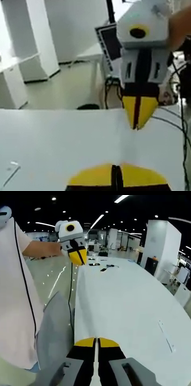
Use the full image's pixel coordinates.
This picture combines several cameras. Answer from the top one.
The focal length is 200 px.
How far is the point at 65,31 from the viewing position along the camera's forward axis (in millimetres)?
5026

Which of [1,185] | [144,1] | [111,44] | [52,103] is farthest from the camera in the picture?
[52,103]

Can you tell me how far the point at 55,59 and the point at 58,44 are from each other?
1.943ft

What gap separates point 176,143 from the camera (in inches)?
24.54

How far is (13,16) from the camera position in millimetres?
4165

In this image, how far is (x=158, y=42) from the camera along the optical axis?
271mm

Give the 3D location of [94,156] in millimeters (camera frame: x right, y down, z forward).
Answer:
(-8, 217, 679)

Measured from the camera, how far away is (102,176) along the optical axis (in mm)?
95

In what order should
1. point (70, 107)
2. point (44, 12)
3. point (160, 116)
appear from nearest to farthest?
1. point (160, 116)
2. point (70, 107)
3. point (44, 12)

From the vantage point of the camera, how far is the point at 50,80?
4.548 m

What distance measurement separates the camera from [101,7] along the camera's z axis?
4.501m

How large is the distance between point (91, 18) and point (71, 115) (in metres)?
4.204

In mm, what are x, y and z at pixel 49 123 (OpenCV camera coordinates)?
(-233, 145, 970)

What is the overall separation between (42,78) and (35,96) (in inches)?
39.99

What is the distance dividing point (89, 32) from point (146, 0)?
4823 millimetres

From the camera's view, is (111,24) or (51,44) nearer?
(111,24)

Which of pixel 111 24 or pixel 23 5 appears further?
pixel 23 5

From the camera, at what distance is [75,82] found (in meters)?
4.003

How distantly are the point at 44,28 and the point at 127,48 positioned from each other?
4703 mm

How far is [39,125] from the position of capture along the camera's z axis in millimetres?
976

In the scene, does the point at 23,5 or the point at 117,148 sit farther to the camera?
the point at 23,5

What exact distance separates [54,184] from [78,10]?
480.7 centimetres

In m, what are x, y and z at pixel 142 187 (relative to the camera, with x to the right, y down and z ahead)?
(0.021, 0.044, 0.082)
